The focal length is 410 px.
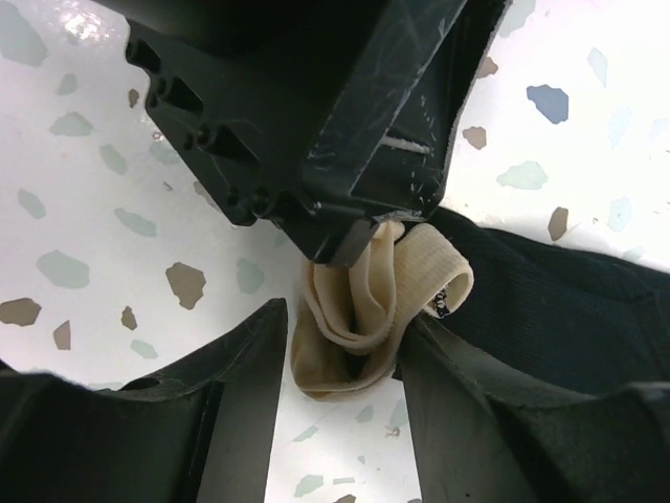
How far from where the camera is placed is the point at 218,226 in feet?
0.521

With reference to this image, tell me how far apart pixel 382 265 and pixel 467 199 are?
55 millimetres

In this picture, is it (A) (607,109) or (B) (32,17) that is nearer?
(B) (32,17)

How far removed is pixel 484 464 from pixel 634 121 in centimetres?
15.9

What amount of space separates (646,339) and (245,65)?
19.4 cm

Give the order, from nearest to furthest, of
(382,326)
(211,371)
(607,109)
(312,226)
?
(312,226), (211,371), (382,326), (607,109)

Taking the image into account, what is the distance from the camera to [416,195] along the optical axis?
13.1 centimetres

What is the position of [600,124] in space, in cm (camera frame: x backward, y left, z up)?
(-15.8, -10.0, 5.2)

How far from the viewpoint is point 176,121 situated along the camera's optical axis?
8.6 centimetres

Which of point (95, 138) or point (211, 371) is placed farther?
point (95, 138)

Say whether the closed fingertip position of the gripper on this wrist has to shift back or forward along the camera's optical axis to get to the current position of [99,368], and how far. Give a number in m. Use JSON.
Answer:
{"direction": "forward", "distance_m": 0.023}

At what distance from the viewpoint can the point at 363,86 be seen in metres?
0.052

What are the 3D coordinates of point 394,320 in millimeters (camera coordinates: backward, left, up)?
(-131, -16, -20)

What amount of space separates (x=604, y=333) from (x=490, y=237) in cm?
6.6

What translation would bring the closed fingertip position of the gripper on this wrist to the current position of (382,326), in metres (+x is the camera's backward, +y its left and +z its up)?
(0.020, -0.014, -0.004)

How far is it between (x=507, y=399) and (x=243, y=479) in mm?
60

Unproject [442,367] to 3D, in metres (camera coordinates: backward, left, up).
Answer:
(-0.086, -0.021, -0.023)

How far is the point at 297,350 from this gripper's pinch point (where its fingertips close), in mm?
22

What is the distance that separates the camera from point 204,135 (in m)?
0.071

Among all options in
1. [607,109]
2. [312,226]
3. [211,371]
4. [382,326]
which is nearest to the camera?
[312,226]

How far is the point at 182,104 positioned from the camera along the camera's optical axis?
82mm

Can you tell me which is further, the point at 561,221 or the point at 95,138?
the point at 561,221

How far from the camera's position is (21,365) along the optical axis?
170 millimetres

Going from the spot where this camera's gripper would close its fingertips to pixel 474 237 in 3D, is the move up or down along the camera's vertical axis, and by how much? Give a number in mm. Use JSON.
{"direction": "up", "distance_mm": 26}

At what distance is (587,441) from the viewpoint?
0.130 ft

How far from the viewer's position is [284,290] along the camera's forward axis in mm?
169
